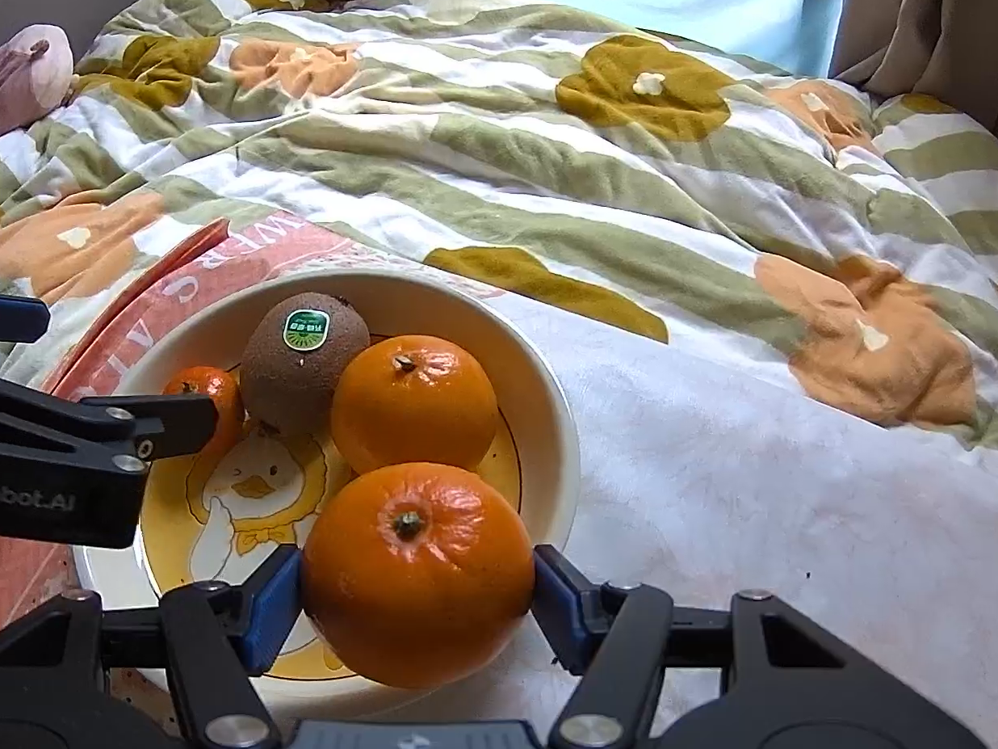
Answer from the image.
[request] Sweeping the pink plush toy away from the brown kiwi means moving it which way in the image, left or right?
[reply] left
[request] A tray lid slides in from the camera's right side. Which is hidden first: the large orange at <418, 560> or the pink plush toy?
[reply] the large orange
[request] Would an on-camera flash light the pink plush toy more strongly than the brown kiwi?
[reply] no
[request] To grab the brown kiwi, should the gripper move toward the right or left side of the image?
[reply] left
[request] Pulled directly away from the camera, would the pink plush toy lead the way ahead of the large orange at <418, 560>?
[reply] yes
